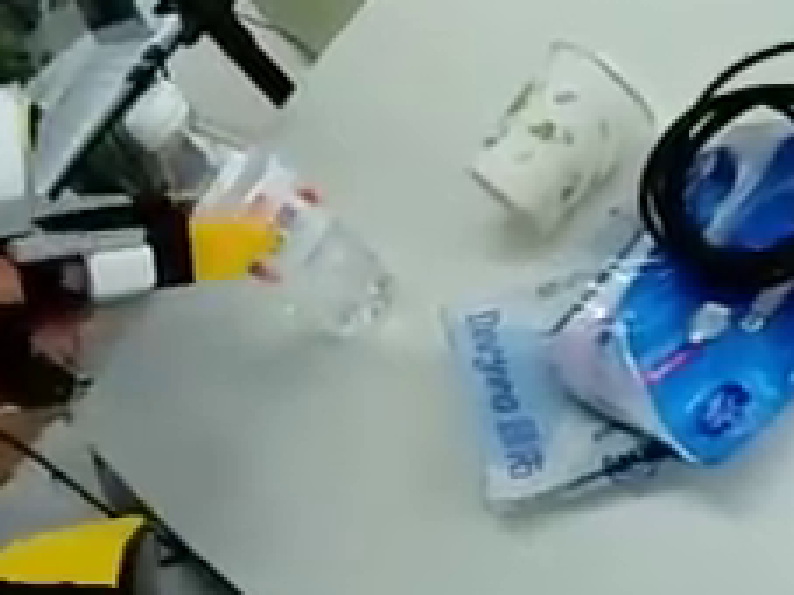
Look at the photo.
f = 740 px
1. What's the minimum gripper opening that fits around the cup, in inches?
2.4
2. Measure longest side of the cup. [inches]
3.3
